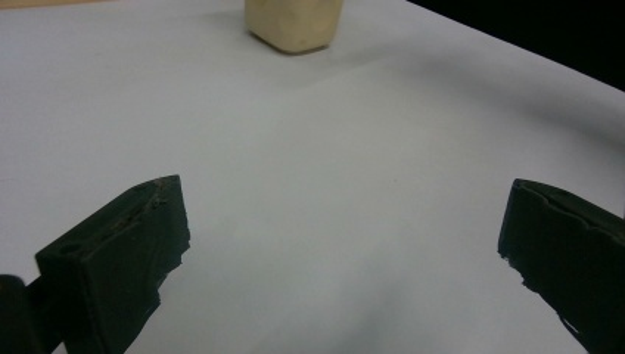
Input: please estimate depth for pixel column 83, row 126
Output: The camera sees pixel column 83, row 126 at a depth of 20.2 cm.
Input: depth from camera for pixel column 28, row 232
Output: Seen from the camera, pixel column 28, row 232 lies at a depth of 14.7 cm.
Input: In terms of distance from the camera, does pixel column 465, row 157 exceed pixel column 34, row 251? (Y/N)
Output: Y
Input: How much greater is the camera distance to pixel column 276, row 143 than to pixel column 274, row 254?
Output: Compared with pixel column 274, row 254, pixel column 276, row 143 is farther from the lens by 6.2 cm.
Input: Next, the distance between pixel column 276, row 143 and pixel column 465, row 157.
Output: The Euclidean distance from pixel column 276, row 143 to pixel column 465, row 157 measures 15.4 cm.
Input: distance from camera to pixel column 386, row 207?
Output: Pixel column 386, row 207 has a depth from the camera of 20.3 cm.
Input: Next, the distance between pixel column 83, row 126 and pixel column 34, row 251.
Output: The vector from pixel column 83, row 126 to pixel column 34, row 251 has a length of 9.2 cm.
